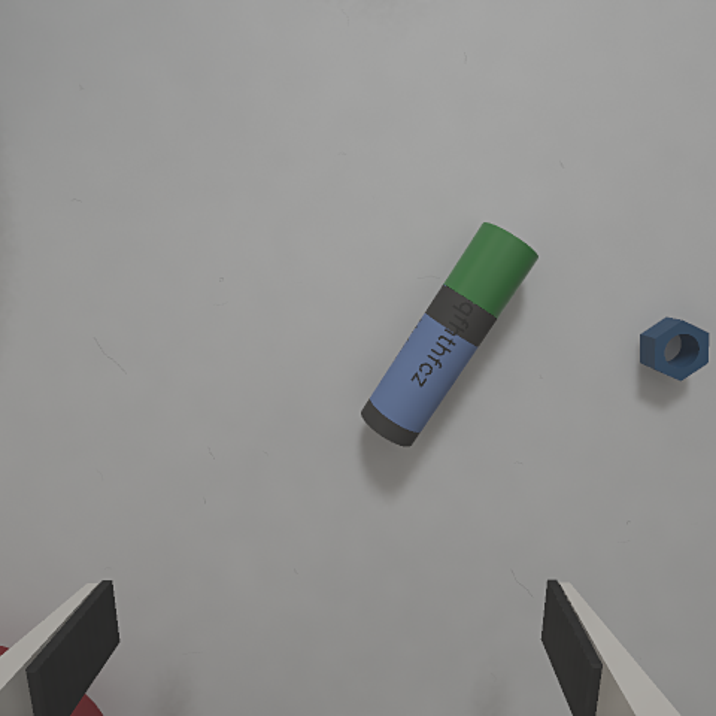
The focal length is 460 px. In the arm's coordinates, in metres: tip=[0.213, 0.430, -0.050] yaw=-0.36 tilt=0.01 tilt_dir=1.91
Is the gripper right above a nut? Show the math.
Nut: at (686, 354)
Spot straight below the gripper: (348, 504)
Offset right in the image: about 0.104 m
Offset up in the image: about 0.054 m
Image right, in the arm's axes = (cos(yaw), sin(yaw)) = (cos(-0.36), sin(-0.36)) = (0.936, -0.352)
Image up, in the arm's axes = (-sin(yaw), cos(yaw)) = (0.352, 0.936)
Move = offset right * image right + offset up * image up = 0.104 * (0.936, -0.352) + 0.054 * (0.352, 0.936) = (0.116, 0.014) m
Target = tip + move = (0.213, 0.430) + (0.116, 0.014) = (0.329, 0.444) m
Length of the move = sqrt(0.116^2 + 0.014^2) = 0.117 m
Lined up (within 0.02 m)? 0.117 >= 0.02, so no
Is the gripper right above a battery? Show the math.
Battery: at (448, 333)
Spot straight below the gripper: (348, 504)
Offset right in the image: about 0.028 m
Offset up in the image: about 0.061 m
Image right, in the arm's axes = (cos(yaw), sin(yaw)) = (cos(-0.36), sin(-0.36)) = (0.936, -0.352)
Image up, in the arm's axes = (-sin(yaw), cos(yaw)) = (0.352, 0.936)
Move = offset right * image right + offset up * image up = 0.028 * (0.936, -0.352) + 0.061 * (0.352, 0.936) = (0.048, 0.047) m
Target = tip + move = (0.213, 0.430) + (0.048, 0.047) = (0.261, 0.477) m
Length of the move = sqrt(0.048^2 + 0.047^2) = 0.067 m
Lined up (within 0.02 m)? 0.067 >= 0.02, so no
